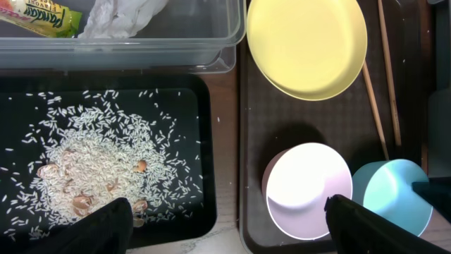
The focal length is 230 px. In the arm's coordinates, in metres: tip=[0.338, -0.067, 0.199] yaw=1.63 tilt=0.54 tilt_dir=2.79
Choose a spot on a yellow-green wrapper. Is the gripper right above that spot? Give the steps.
Yellow-green wrapper: at (41, 16)
Spot straight below the gripper: (188, 159)
Gap right in the image ~ -0.161 m
Gap up in the image ~ 0.155 m
Image right, in the arm's axes = (cos(yaw), sin(yaw)) = (cos(1.63), sin(1.63)) = (-0.059, 0.998)
Image up, in the arm's axes = (-sin(yaw), cos(yaw)) = (-0.998, -0.059)
Move = gap right * image right + gap up * image up = -0.161 * (-0.059, 0.998) + 0.155 * (-0.998, -0.059) = (-0.145, -0.170) m
New position = tip + move = (0.338, -0.067) + (-0.145, -0.170) = (0.193, -0.237) m
Distance to move = sqrt((-0.145)**2 + (-0.170)**2) = 0.223 m
Lined up (within 0.02 m)? 0.223 >= 0.02, so no
